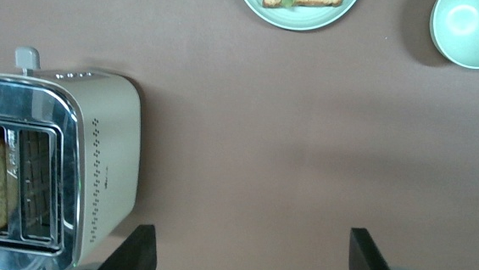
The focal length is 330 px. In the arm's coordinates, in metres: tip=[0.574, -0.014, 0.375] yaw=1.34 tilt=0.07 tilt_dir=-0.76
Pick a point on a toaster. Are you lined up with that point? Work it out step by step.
Toaster: at (70, 123)
Going straight down, the gripper lands at: (276, 124)
Error right in the picture ≈ -0.226 m
Error up in the picture ≈ 0.032 m
Picture right, in the arm's axes = (cos(yaw), sin(yaw)) = (cos(1.34), sin(1.34)) = (0.229, 0.973)
Picture up, in the arm's axes = (-sin(yaw), cos(yaw)) = (-0.973, 0.229)
Move = error right × picture right + error up × picture up = -0.226 × (0.229, 0.973) + 0.032 × (-0.973, 0.229) = (-0.083, -0.213) m
Goal = tip + move = (0.574, -0.014) + (-0.083, -0.213) = (0.491, -0.227) m
Length of the move = √((-0.083)² + (-0.213)²) = 0.229 m
Lined up (within 0.02 m)? 0.229 ≥ 0.02, so no
